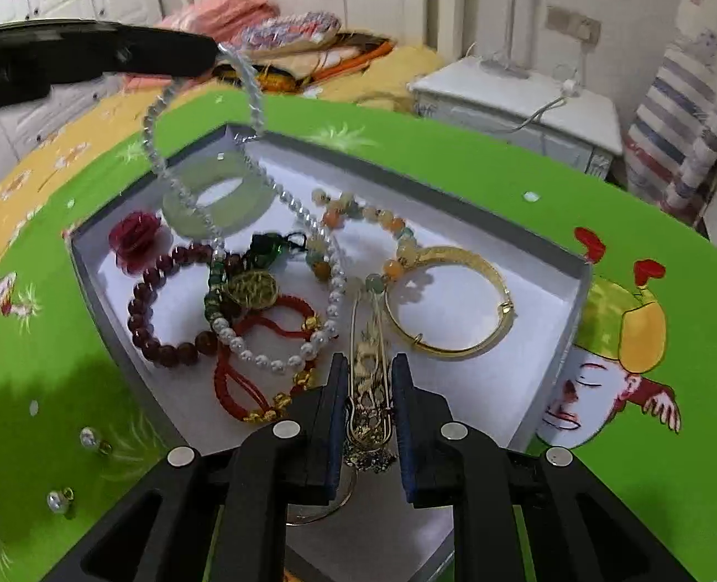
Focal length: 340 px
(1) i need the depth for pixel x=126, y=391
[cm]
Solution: Approx. 14.9 cm
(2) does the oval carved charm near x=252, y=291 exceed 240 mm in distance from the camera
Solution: No
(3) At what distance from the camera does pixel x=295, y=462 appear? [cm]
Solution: Approx. 6.8 cm
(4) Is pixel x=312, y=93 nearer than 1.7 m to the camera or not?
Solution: Yes
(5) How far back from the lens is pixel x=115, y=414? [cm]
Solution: Approx. 14.1 cm
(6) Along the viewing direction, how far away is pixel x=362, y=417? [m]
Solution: Approx. 0.102 m
